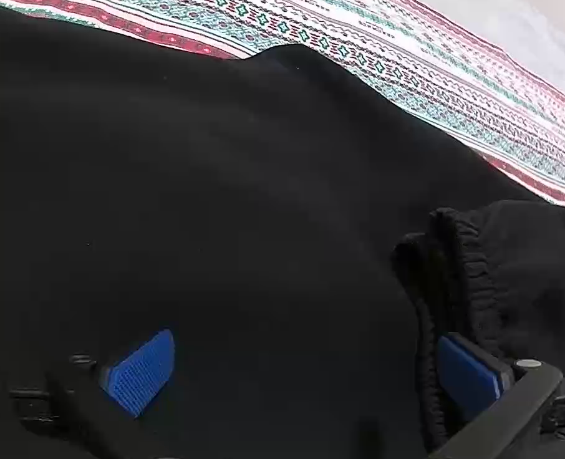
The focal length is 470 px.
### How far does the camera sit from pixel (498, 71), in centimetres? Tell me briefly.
It's about 47.7 cm away.

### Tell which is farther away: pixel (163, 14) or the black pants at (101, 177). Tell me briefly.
Probably pixel (163, 14).

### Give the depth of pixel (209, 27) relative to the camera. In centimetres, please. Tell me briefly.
Approximately 27.8 cm.

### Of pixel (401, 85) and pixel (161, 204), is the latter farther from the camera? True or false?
False.

